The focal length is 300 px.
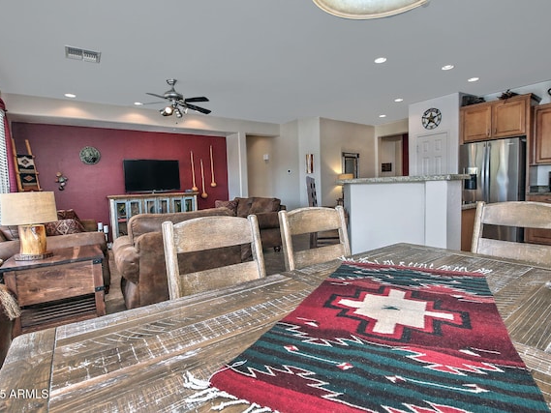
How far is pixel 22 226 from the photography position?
2.31 m

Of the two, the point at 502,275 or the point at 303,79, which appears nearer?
the point at 502,275

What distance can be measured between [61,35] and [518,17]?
14.0 feet

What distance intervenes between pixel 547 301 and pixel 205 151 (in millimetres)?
7125

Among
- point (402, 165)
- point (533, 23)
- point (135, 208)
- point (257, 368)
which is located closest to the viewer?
point (257, 368)

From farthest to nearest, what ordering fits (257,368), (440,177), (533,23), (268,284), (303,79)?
(303,79) → (533,23) → (440,177) → (268,284) → (257,368)

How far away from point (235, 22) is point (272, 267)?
8.71 ft

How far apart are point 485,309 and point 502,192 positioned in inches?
181

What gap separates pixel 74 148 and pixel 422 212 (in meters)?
6.18

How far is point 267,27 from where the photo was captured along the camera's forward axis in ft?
9.33

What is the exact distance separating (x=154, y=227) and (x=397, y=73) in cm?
366

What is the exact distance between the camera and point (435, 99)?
5285mm

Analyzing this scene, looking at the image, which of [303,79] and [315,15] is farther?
[303,79]

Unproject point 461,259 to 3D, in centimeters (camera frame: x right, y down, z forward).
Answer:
(80, 23, 127)

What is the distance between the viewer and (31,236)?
2.29m

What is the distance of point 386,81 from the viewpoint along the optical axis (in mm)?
4377

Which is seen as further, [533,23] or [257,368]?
[533,23]

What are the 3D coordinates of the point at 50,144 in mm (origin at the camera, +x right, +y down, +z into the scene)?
(-4100, -1134, 5697)

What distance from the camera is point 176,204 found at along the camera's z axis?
6577mm

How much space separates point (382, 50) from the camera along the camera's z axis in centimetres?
331

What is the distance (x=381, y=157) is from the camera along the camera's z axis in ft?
26.3

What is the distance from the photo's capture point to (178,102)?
14.5ft

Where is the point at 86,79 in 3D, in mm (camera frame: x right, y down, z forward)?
(-2529, -1704, 4162)
